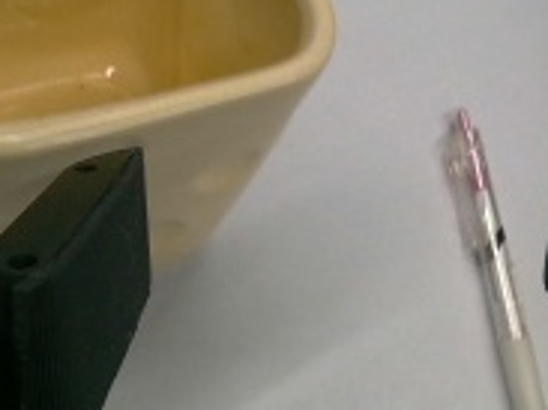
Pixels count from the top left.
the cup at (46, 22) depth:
20.0 centimetres.
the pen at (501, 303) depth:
24.5 centimetres.
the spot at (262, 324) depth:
21.5 centimetres.
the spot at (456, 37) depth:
29.4 centimetres.
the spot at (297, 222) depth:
23.3 centimetres.
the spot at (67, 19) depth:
20.1 centimetres.
